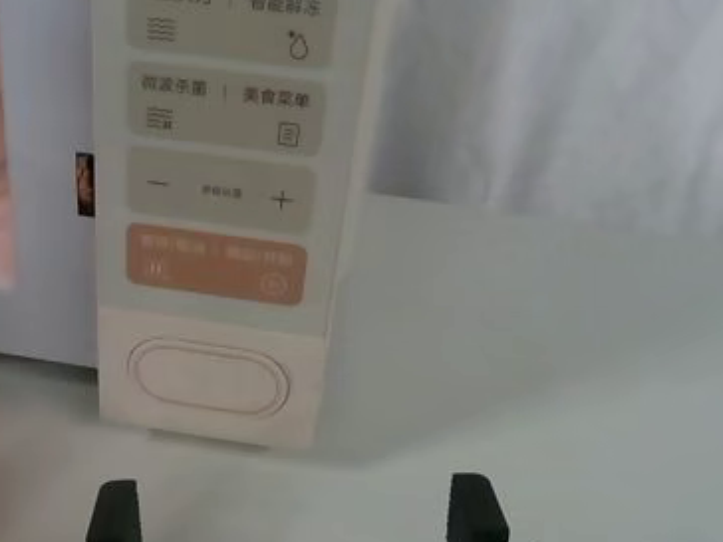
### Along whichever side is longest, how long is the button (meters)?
0.058 metres end to end.

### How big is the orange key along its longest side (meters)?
That's around 0.058 metres.

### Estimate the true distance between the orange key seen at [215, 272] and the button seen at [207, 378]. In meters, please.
Estimated: 0.044 metres.

